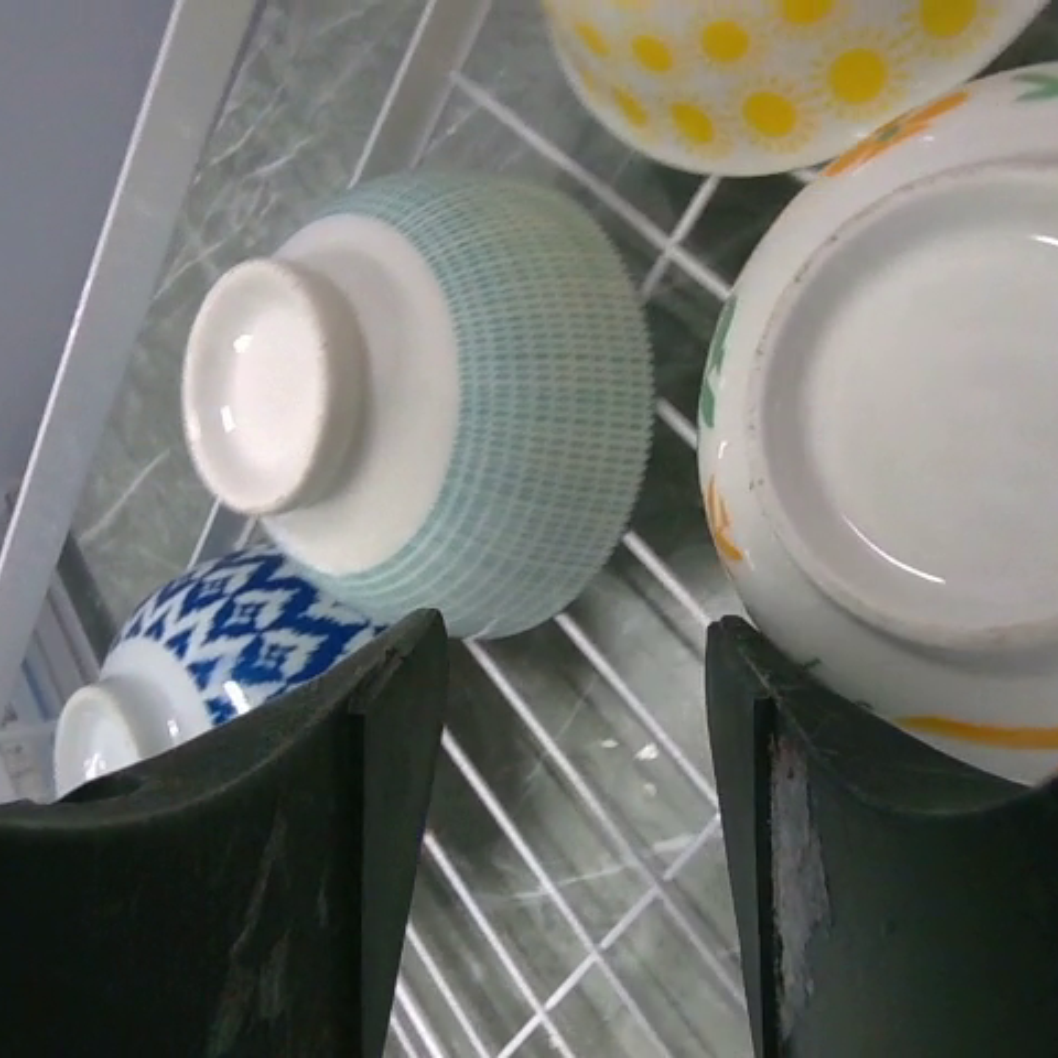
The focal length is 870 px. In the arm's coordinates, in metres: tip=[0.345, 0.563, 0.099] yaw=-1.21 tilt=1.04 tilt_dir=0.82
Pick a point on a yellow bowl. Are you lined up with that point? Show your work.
Yellow bowl: at (717, 87)
Spot straight below the gripper: (794, 591)
Offset right in the picture ~ 0.019 m, ignoring height (the point only appears left of the landing spot because of the viewpoint)
Offset up in the picture ~ 0.091 m
Picture right, in the arm's axes = (cos(yaw), sin(yaw)) = (cos(-1.21), sin(-1.21)) = (0.353, -0.936)
Picture up, in the arm's axes = (-sin(yaw), cos(yaw)) = (0.936, 0.353)
Move = offset right * picture right + offset up * picture up = 0.019 * (0.353, -0.936) + 0.091 * (0.936, 0.353) = (0.092, 0.014) m
New position = tip + move = (0.345, 0.563) + (0.092, 0.014) = (0.437, 0.577) m
Distance to move = sqrt(0.092**2 + 0.014**2) = 0.093 m
Lined up (within 0.02 m)? 0.093 >= 0.02, so no
